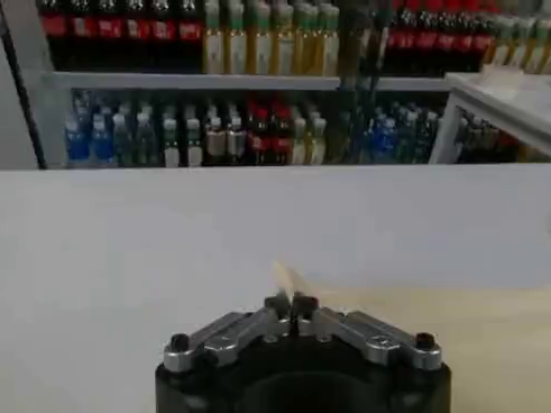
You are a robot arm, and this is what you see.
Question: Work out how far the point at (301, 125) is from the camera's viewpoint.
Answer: 127.9 cm

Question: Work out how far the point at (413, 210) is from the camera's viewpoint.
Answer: 43.0 cm

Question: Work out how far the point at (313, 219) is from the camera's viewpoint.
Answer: 39.8 cm

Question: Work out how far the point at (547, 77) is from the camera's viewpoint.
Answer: 114.9 cm

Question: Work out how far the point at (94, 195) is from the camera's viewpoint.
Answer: 40.4 cm

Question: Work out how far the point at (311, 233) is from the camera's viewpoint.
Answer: 37.6 cm

